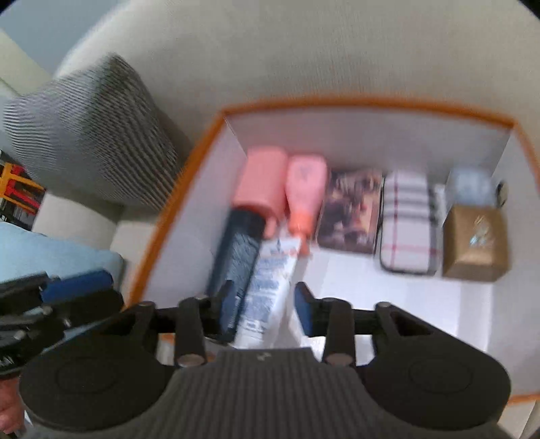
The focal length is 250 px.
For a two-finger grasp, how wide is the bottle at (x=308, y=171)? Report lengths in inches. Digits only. 1.4
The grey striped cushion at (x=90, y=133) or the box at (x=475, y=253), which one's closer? box
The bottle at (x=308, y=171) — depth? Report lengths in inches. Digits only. 10.3
